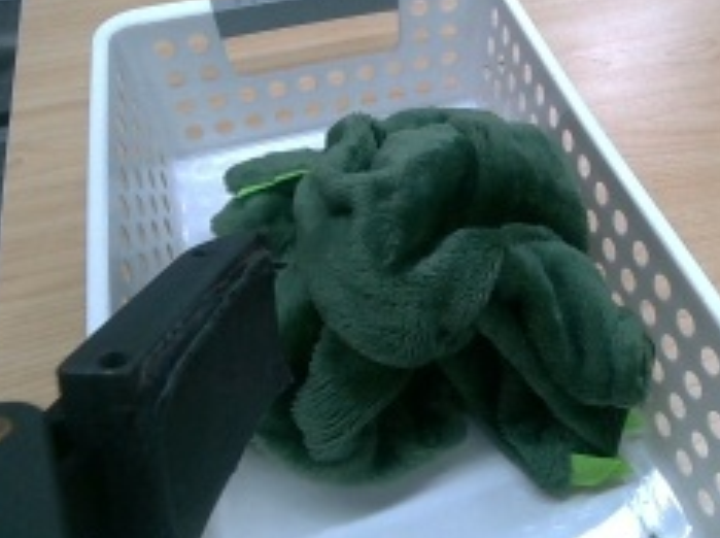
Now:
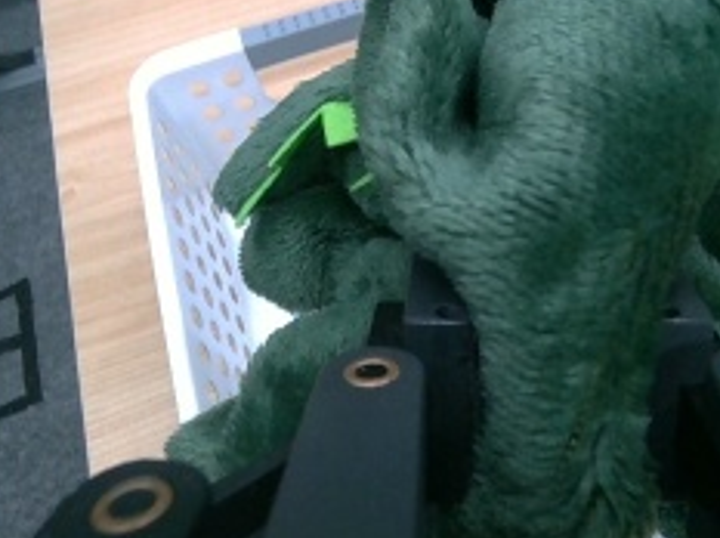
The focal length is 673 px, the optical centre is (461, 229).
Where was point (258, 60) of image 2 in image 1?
[226, 28]
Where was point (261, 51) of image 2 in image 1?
[230, 17]
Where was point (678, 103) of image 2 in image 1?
moved
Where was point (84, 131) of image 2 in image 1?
[44, 109]
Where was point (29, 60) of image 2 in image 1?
[6, 121]
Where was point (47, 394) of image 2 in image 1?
out of view
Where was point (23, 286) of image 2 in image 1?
out of view
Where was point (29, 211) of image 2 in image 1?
out of view
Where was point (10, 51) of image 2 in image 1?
out of view
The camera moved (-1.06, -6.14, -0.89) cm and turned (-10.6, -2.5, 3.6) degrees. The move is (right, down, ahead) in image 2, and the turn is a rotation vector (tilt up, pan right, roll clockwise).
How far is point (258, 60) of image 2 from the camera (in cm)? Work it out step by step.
Match in image 1: (226, 28)
Lens distortion: small
Without the rotation = (226, 28) rotated by (10.6, 2.5, -3.6) degrees = (226, -97)
Shift in y = -97 - 60 = -157 px
Pixels from centre = -97 - 229 = -326 px
Depth = (focal length · move down - pixels from centre · move ahead) / shift = (673 · (-6.14) - (-326) · (-0.89)) / (-157) = (-4132.22 - 290.14) / (-157) = -4422.36 / (-157) = 28.2 cm
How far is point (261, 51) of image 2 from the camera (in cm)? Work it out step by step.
Match in image 1: (230, 17)
Lens distortion: small
Without the rotation = (230, 17) rotated by (10.6, 2.5, -3.6) degrees = (228, -110)
Shift in y = -110 - 51 = -161 px
Pixels from centre = -110 - 229 = -339 px
Depth = (focal length · move down - pixels from centre · move ahead) / shift = (673 · (-6.14) - (-339) · (-0.89)) / (-161) = (-4132.22 - 301.71) / (-161) = -4433.93 / (-161) = 27.5 cm
